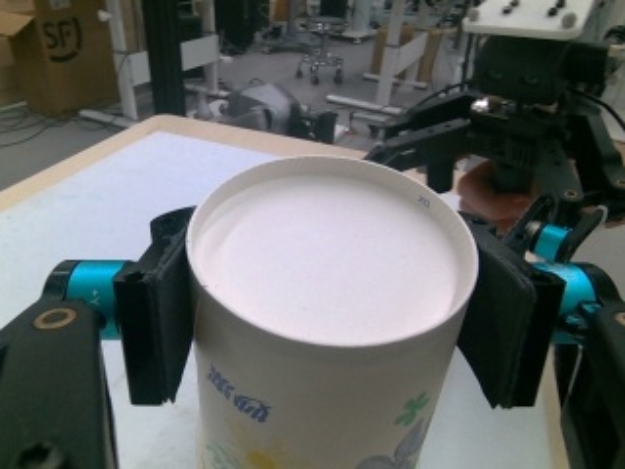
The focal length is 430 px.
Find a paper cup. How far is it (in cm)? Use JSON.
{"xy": [333, 255], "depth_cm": 8.9}
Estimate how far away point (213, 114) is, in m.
2.318
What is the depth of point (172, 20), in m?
1.274
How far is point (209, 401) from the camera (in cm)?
8.9
